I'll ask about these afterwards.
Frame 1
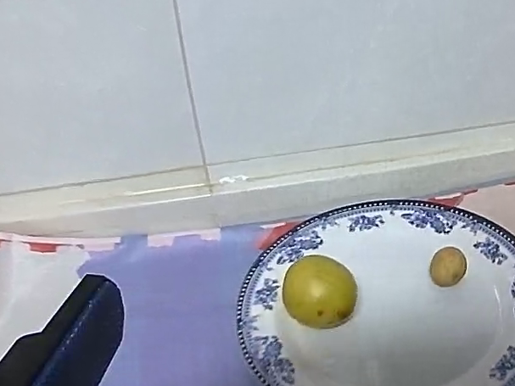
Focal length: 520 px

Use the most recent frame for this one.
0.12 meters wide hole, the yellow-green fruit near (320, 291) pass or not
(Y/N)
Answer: Y
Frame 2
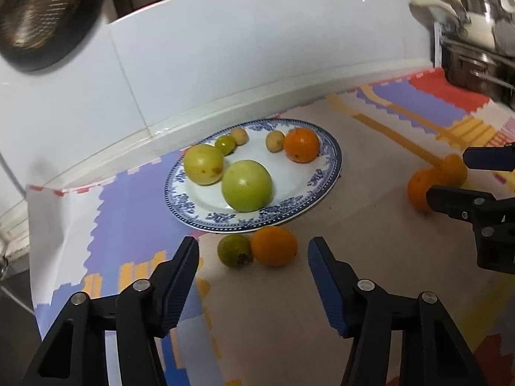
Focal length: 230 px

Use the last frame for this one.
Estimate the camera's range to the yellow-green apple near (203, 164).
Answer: roughly 0.250 meters
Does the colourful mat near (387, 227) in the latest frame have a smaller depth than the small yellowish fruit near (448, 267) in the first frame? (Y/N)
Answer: Y
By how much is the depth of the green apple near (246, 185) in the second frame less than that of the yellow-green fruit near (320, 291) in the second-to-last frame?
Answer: 0.112 meters
